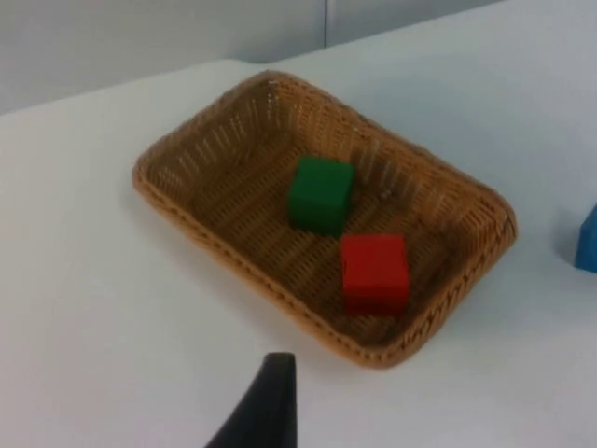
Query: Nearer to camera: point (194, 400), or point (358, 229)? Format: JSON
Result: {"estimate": "point (194, 400)"}
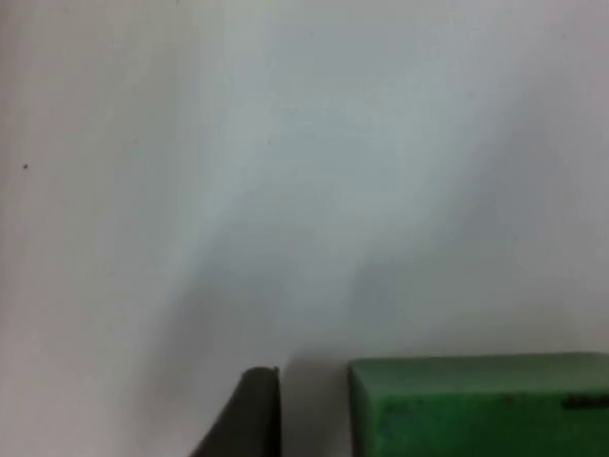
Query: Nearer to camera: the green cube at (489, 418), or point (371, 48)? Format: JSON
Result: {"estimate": "green cube at (489, 418)"}
